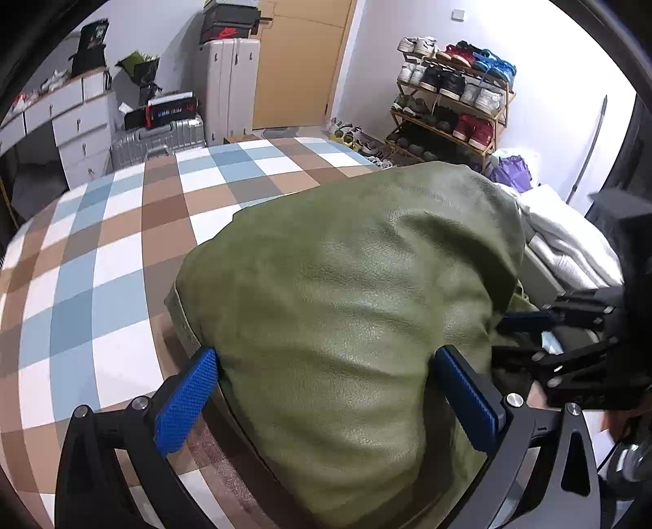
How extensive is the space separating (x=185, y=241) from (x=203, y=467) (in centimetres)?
19.9

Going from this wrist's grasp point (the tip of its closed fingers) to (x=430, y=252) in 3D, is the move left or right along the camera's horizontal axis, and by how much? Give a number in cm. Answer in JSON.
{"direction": "right", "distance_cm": 4.9}

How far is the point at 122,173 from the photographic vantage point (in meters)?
0.30

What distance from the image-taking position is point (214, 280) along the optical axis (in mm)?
107

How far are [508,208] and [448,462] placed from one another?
5.86 inches

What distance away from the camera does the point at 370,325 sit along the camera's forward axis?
0.09 m

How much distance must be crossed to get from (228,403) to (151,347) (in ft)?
0.33

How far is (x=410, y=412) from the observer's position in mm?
83

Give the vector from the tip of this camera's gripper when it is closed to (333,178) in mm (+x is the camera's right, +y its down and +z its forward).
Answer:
(14, -178, 227)

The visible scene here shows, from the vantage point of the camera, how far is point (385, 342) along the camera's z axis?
9.0 cm

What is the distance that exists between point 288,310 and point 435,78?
1417mm

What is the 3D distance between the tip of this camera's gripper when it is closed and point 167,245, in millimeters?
185

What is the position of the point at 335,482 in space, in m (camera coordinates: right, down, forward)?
(0.004, 0.075, 0.067)

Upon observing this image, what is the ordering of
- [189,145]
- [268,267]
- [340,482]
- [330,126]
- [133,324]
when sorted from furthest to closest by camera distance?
[330,126] > [189,145] > [133,324] > [268,267] > [340,482]

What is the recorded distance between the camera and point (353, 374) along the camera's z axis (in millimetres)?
82

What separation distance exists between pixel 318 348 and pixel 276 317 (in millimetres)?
20

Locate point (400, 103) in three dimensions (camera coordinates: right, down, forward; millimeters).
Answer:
(449, -995, 1175)

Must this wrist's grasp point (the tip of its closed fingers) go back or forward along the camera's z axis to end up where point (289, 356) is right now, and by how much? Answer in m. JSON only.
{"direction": "back", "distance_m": 0.045}

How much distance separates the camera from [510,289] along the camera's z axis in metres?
0.13

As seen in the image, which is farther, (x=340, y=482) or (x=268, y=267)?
(x=268, y=267)

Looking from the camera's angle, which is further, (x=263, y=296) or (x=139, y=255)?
(x=139, y=255)

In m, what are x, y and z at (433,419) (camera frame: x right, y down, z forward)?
(0.046, 0.061, 0.085)

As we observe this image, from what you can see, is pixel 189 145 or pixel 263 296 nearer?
pixel 263 296

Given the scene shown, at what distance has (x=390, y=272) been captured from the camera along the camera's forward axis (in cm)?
9.9

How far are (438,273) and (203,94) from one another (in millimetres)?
1392

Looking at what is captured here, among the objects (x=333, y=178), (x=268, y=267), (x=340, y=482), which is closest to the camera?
(x=340, y=482)

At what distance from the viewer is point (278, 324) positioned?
0.09 m
